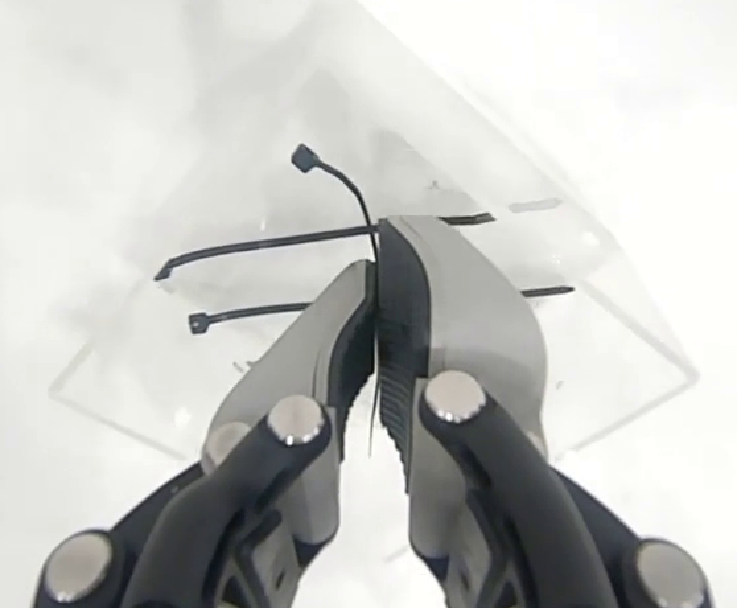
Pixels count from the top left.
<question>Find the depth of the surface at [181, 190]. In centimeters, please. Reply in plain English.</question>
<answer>The surface at [181, 190] appears at a camera distance of 14.1 centimeters.</answer>
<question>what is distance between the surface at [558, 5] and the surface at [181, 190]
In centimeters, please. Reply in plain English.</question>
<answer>Straight-line distance, the surface at [558, 5] to the surface at [181, 190]: 9.3 centimeters.</answer>
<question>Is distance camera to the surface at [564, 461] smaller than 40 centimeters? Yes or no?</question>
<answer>yes</answer>
